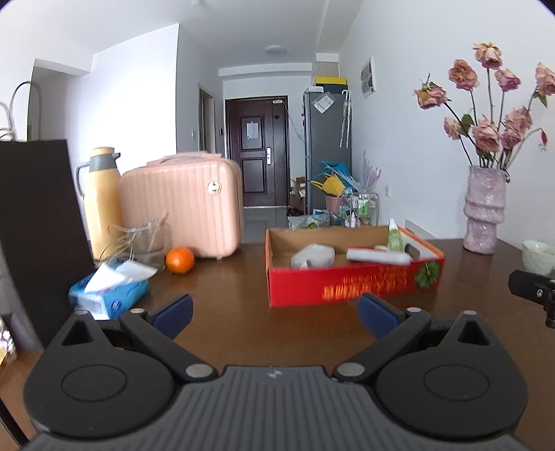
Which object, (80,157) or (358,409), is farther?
(80,157)

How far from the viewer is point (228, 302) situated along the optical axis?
0.430m

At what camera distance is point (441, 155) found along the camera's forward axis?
3.537ft

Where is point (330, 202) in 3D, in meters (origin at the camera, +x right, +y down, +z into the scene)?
(0.596, -0.321, 2.825)

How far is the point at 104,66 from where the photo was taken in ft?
7.401

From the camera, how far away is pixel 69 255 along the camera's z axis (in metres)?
0.366

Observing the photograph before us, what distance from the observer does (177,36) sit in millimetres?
2183

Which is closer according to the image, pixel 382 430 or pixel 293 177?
pixel 382 430

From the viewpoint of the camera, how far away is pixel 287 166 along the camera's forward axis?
15.405 ft

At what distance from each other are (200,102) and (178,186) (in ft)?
11.303

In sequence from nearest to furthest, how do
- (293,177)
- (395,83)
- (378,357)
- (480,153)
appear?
(378,357) < (480,153) < (395,83) < (293,177)

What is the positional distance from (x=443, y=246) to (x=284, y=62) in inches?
172.41

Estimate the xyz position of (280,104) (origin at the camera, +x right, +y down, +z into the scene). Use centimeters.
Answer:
(7.9, -233.0, 436.4)

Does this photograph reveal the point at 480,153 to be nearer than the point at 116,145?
Yes

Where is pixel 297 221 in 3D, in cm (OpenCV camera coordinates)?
(23.6, -10.8, 292.5)

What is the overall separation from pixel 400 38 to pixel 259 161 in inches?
144.22

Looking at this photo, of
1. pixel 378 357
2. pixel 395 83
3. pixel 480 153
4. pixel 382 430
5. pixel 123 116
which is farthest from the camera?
pixel 123 116

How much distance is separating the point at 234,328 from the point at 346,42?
11.278ft

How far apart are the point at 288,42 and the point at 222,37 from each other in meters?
0.934

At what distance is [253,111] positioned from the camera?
4.430 meters

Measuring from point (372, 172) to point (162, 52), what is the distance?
2652mm

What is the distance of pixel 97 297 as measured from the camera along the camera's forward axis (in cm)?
32.5

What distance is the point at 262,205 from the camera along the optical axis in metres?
4.928
